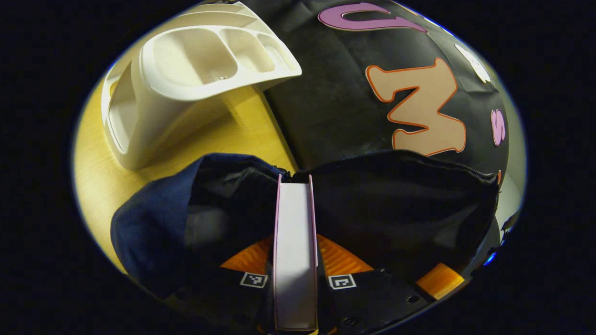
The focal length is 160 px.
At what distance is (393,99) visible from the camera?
29.6cm

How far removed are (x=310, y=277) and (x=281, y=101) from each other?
1.559 ft

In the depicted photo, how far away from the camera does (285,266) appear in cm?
8.8

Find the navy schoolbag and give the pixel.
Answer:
(151, 224)

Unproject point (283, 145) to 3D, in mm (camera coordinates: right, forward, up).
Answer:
(-46, 480, 80)

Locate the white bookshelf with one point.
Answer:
(184, 76)

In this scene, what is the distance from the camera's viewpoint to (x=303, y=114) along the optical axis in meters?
0.421

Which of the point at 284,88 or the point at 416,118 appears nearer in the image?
the point at 416,118

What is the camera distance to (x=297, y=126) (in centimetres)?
44.9

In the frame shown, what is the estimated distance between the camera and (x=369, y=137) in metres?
0.385

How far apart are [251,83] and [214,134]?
0.188 metres

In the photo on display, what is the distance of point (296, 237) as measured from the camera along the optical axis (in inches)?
4.29

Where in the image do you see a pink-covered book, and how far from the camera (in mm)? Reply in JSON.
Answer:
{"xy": [294, 243], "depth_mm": 105}

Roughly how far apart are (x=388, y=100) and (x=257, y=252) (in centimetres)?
42.7

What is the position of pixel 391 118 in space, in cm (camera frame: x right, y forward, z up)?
(24.5, 32.9, 14.7)

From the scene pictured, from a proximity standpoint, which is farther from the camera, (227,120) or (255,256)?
(227,120)

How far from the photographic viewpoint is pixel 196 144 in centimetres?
20.8

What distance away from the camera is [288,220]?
0.396 feet

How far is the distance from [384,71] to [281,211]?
0.409m
